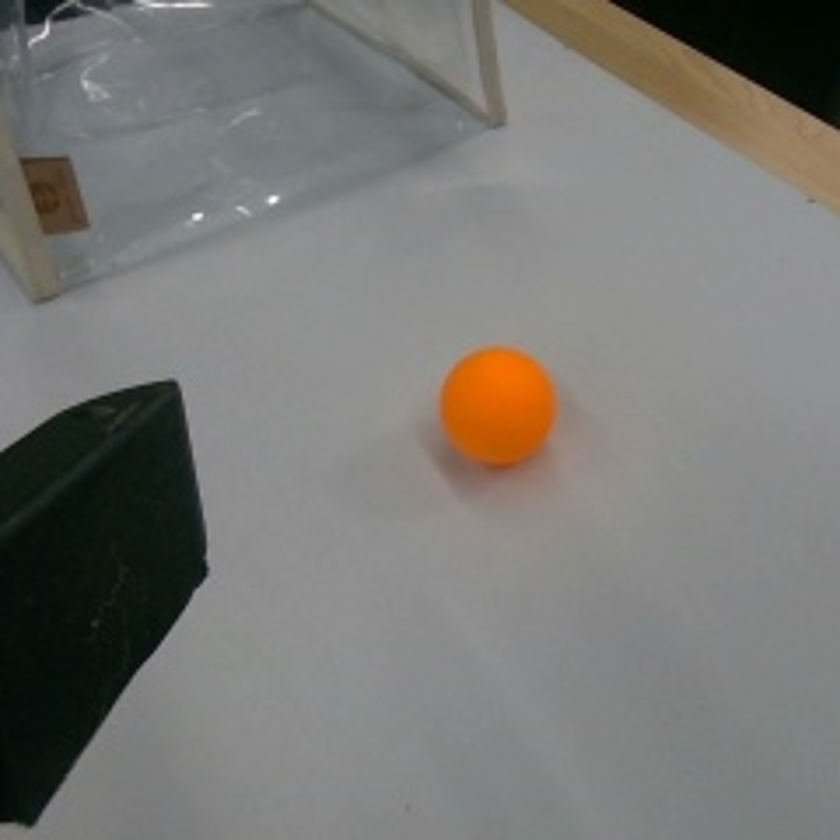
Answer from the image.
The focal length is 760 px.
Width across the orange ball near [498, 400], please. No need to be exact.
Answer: 4cm.
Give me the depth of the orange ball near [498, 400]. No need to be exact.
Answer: 25cm.
